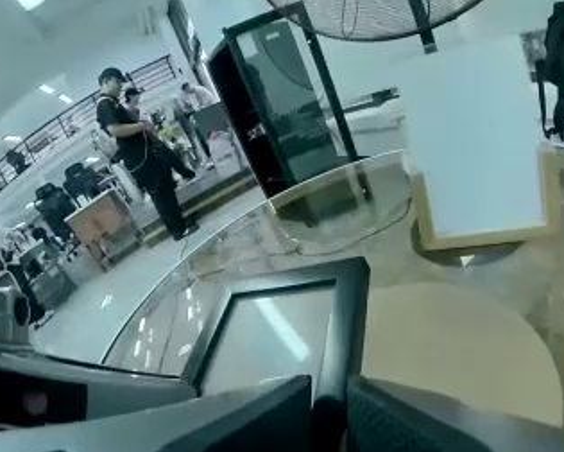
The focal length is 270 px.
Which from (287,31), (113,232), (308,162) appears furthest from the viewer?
(113,232)

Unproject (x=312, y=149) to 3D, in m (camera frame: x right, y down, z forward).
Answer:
(0.155, -0.407, 1.422)

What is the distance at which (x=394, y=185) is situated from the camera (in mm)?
442

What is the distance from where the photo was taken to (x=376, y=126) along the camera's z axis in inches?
64.39

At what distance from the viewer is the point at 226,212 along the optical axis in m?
2.778

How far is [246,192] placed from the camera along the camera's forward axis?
3.160 m

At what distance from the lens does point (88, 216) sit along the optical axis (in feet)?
9.665

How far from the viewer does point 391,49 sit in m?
1.425

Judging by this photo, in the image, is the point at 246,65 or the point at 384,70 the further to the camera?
the point at 384,70

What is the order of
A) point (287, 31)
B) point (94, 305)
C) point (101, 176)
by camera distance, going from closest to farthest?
point (287, 31), point (94, 305), point (101, 176)

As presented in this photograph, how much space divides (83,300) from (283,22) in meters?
3.183

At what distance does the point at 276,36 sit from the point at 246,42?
0.142 meters

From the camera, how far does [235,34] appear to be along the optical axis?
1123mm

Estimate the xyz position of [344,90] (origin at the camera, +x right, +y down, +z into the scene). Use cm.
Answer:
(47.2, -109.8, 204.0)

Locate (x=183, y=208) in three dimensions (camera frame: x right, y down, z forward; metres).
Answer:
(-1.170, -0.209, 3.224)

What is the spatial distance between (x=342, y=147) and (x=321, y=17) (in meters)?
0.833

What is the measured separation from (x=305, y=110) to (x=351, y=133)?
69.2cm

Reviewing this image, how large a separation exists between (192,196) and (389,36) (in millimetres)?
3042

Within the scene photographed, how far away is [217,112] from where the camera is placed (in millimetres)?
3612

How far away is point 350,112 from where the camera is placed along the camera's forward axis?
2.152 metres

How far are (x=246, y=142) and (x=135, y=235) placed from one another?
7.767 feet

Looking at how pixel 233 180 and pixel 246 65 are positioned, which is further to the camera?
pixel 233 180

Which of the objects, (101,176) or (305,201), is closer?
(305,201)
